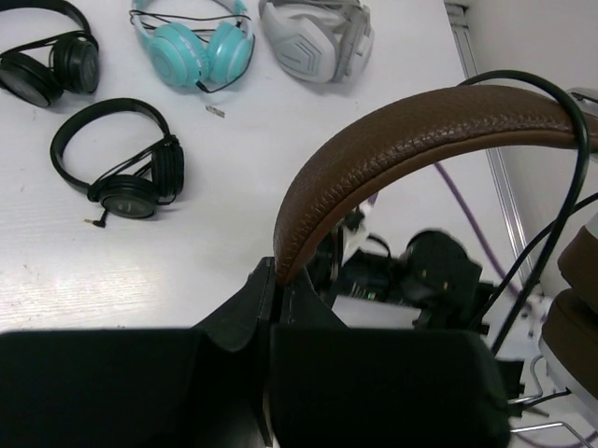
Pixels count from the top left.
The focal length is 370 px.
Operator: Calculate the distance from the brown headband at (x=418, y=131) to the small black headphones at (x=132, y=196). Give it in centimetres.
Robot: 41.3 cm.
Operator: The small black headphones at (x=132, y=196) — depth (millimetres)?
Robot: 435 mm.
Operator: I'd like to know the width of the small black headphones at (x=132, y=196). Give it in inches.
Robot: 5.2 in.
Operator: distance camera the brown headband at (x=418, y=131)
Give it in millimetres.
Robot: 92 mm.
